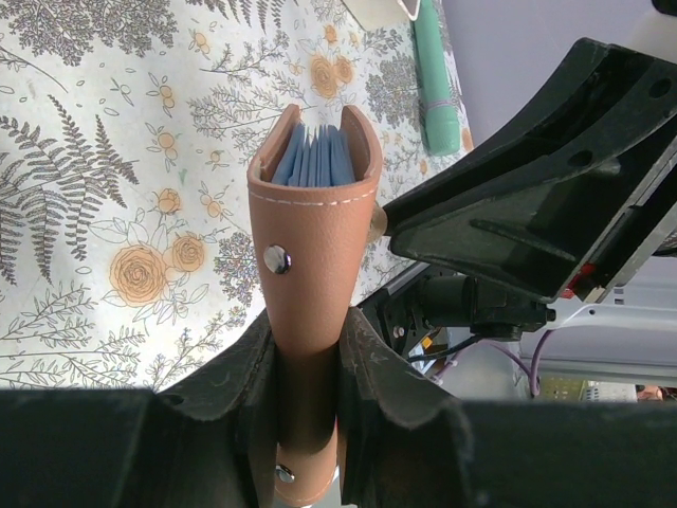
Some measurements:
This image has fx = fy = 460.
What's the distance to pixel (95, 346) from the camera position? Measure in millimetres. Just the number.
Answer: 270
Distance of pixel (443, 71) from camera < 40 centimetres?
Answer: nope
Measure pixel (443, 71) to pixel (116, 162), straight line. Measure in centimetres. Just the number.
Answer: 48.6
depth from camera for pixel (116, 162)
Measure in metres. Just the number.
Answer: 0.291
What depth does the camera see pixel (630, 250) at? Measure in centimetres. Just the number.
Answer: 19.4
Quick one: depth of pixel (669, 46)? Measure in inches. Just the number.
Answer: 7.5
